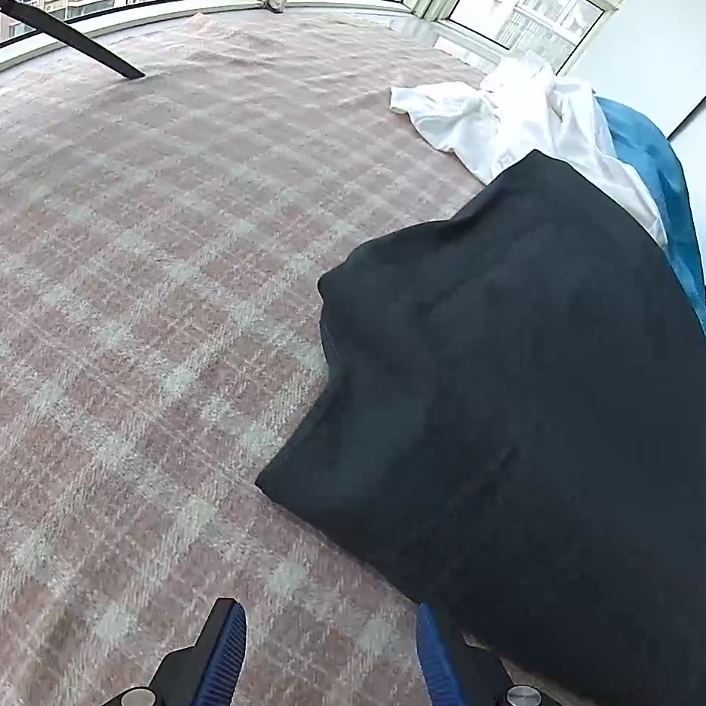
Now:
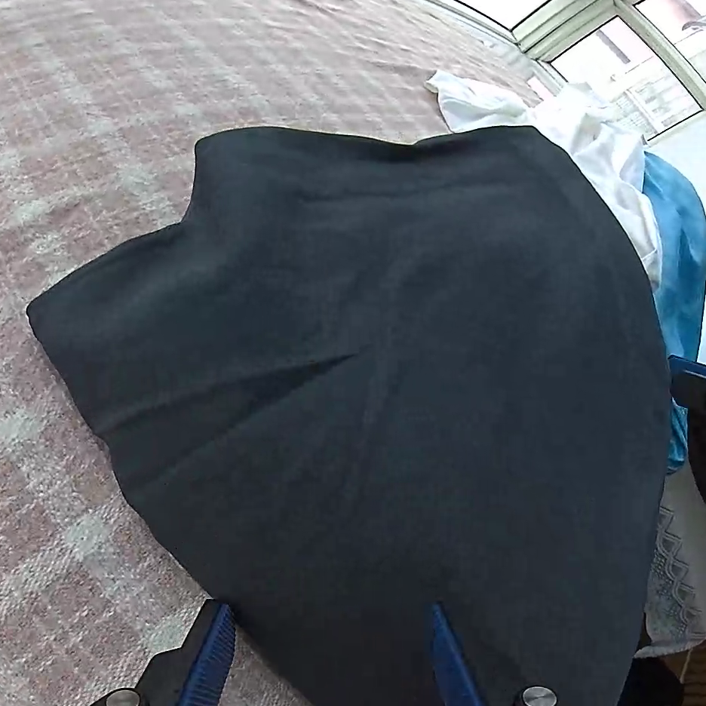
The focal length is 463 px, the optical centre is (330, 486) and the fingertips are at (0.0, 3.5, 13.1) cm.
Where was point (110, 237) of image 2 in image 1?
[267, 383]
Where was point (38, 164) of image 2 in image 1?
[152, 330]
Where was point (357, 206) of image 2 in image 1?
[464, 298]
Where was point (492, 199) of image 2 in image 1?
[546, 244]
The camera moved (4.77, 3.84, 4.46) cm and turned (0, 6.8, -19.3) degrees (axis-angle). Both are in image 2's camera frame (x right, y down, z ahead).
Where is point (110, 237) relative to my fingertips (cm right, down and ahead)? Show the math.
In image 1: (267, 383)
Lens distortion: too large to triangulate
Depth by eye ≈ 13.5 cm
Right of the camera ≈ -7.9 cm
Down from the camera ≈ -9.0 cm
From the fingertips = (right, down, depth) - fingertips = (-7.9, -9.0, 13.5) - (0.0, 3.5, 13.1) = (-7.9, -12.5, 0.4) cm
Would closing now pinch that exact spot? no
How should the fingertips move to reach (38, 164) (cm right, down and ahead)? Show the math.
In image 1: (152, 330)
Lens distortion: too large to triangulate
Depth by eye ≈ 12.3 cm
Right of the camera ≈ -11.7 cm
Down from the camera ≈ -12.9 cm
From the fingertips = (right, down, depth) - fingertips = (-11.7, -12.9, 12.3) - (0.0, 3.5, 13.1) = (-11.7, -16.4, -0.8) cm
Would closing now pinch that exact spot? no
